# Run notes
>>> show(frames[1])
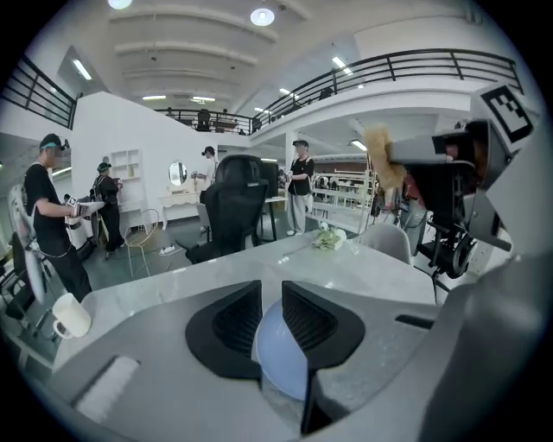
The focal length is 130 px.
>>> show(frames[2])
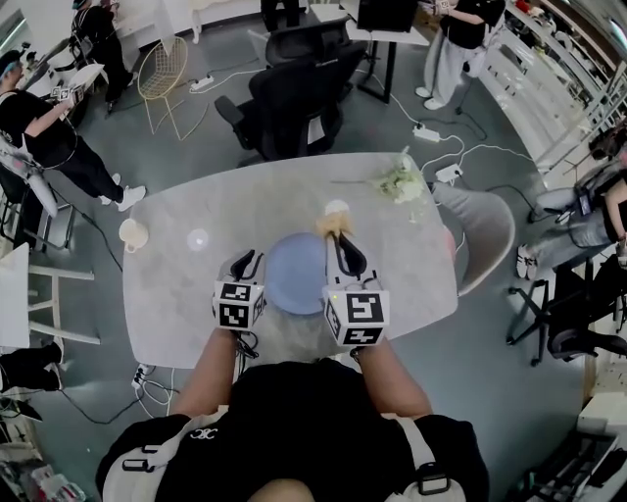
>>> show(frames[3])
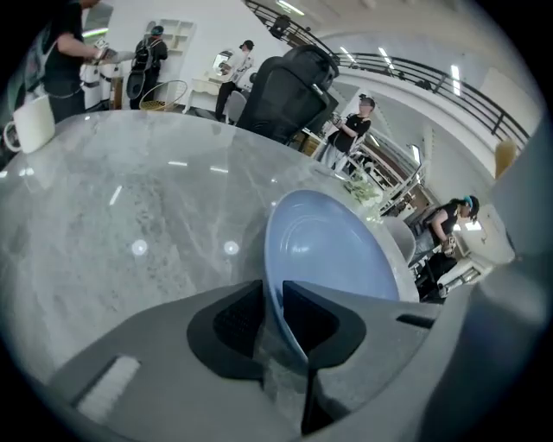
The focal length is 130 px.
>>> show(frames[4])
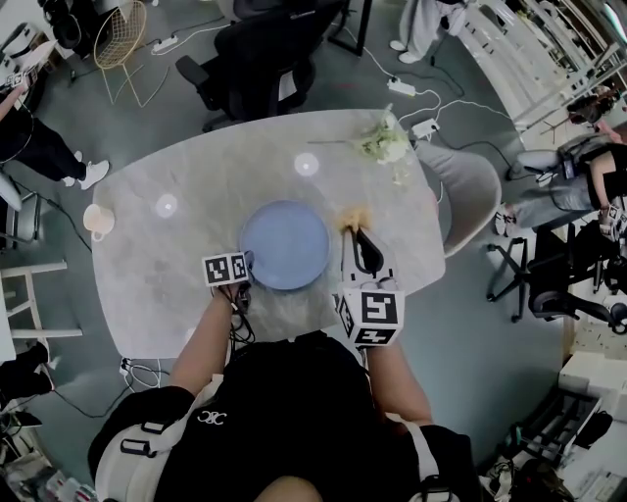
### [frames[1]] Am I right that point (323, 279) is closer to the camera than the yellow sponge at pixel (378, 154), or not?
nope

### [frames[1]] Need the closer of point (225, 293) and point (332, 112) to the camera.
point (225, 293)

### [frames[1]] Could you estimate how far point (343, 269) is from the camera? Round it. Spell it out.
forty-two centimetres

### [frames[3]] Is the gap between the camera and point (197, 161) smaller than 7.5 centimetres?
nope

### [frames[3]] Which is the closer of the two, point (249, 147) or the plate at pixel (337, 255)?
the plate at pixel (337, 255)

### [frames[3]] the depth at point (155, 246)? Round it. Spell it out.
nine centimetres

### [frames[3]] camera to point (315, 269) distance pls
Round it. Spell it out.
fifteen centimetres

